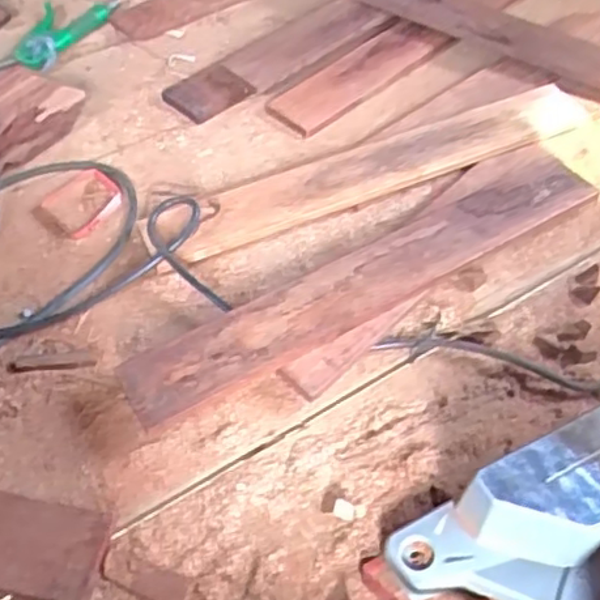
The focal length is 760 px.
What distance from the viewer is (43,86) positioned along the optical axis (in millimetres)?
770

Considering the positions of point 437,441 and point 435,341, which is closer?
point 437,441

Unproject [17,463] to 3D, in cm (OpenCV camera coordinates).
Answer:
(-21.3, 12.3, 57.5)

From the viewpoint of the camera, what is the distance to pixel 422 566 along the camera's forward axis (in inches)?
19.61

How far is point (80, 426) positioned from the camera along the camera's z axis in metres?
0.594

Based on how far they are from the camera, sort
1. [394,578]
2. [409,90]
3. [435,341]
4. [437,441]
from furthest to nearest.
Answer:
[409,90], [435,341], [437,441], [394,578]

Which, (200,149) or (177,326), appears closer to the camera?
(177,326)

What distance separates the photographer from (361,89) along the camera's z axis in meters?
0.840

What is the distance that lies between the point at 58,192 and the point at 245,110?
0.729 ft

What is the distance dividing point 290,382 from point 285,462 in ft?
0.199

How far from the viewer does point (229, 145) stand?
31.15 inches

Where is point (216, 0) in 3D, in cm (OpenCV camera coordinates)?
(-10.9, -38.9, 97.7)

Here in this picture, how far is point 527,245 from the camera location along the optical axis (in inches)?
27.08

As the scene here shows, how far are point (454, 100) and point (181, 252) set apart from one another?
0.357 m

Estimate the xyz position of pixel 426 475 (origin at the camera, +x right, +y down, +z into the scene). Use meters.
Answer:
(0.092, 0.128, 0.552)

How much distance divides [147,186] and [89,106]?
15.4 centimetres

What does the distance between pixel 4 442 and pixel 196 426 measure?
0.150 metres

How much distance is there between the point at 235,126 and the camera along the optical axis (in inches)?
32.17

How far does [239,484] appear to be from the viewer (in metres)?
0.554

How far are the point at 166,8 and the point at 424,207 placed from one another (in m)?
0.470

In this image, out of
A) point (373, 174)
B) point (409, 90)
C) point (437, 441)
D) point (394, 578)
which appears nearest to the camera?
point (394, 578)

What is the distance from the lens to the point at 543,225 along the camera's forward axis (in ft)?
2.273

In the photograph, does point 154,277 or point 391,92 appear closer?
point 154,277
